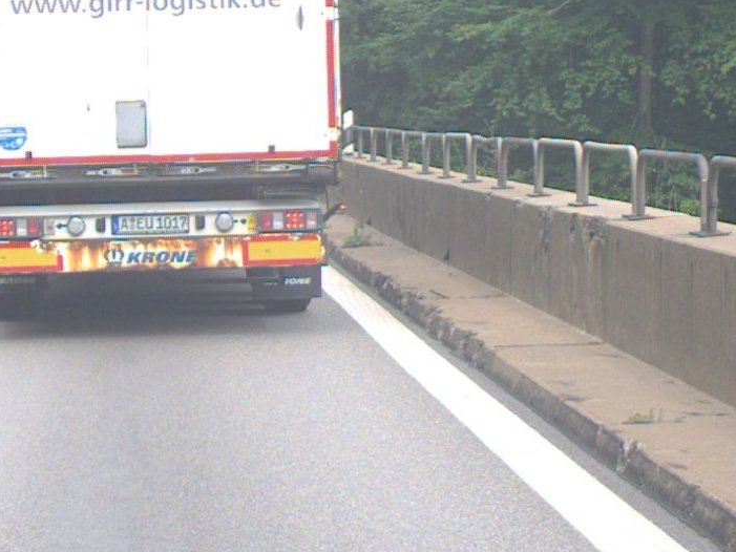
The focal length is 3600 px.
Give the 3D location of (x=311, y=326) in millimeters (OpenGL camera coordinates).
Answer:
(-394, -350, -24926)

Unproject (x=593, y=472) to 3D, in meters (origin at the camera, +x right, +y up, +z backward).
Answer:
(0.94, -0.81, -15.10)

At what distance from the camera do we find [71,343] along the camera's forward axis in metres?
23.6

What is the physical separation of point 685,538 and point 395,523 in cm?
116

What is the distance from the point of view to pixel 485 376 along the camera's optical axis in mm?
20248

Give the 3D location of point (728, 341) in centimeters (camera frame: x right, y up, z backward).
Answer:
(172, -31, -1741)

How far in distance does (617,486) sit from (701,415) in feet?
5.92

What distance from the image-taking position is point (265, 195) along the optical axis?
81.0 feet

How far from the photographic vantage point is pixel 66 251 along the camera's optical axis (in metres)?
23.4

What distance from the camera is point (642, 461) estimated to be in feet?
49.6

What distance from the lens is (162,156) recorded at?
76.0 feet

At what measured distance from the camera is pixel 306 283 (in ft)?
83.9

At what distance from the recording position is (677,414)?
52.9 ft

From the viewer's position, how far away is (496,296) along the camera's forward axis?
25.6 metres
